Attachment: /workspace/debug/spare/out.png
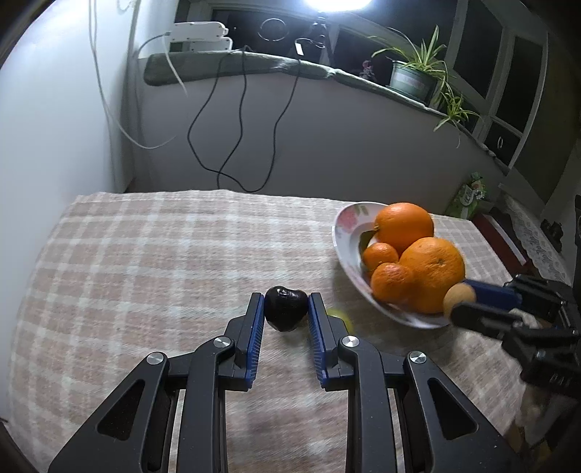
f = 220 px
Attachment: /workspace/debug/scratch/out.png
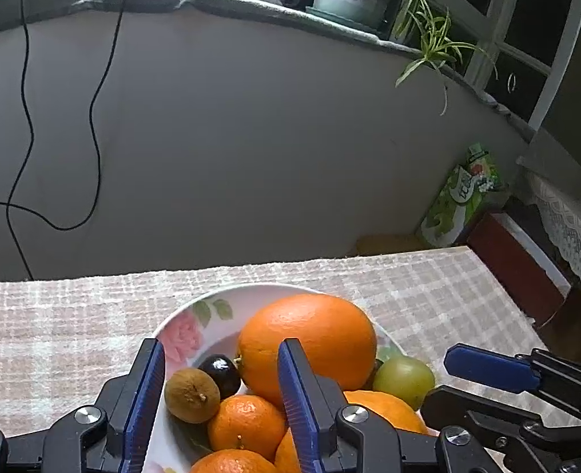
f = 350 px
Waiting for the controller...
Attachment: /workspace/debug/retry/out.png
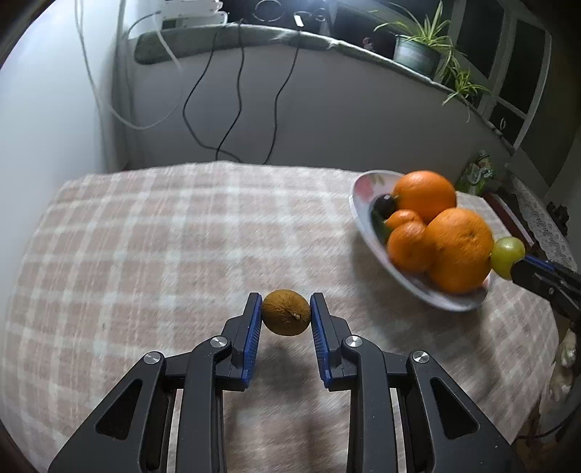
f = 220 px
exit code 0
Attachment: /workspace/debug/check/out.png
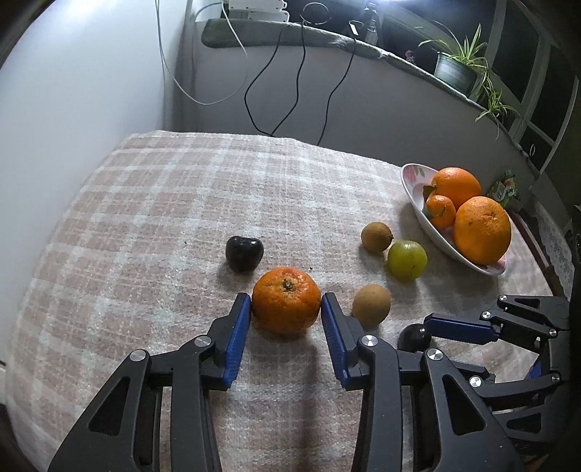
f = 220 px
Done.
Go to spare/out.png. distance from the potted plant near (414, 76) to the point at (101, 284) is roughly 0.826 m
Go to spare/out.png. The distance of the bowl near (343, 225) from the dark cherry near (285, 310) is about 0.150 m.
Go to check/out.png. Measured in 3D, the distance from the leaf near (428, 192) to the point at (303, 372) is 0.221 m.
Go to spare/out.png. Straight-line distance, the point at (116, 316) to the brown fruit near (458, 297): 0.258 m.
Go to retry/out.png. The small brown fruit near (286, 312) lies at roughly 0.109 m from the camera.
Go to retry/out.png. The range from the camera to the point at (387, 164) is 0.623 m.
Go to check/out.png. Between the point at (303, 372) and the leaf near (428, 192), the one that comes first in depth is the point at (303, 372).
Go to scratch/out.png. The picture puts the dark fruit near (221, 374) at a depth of 0.164 m.
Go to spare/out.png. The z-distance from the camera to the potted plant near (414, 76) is 0.450 m.
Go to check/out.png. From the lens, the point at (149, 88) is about 0.283 m away.
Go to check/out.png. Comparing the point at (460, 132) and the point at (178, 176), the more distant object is the point at (460, 132).
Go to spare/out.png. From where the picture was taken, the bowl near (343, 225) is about 0.237 m away.
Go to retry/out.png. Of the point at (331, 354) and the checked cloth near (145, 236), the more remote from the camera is the checked cloth near (145, 236).
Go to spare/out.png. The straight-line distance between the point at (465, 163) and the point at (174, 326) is 1.018 m.
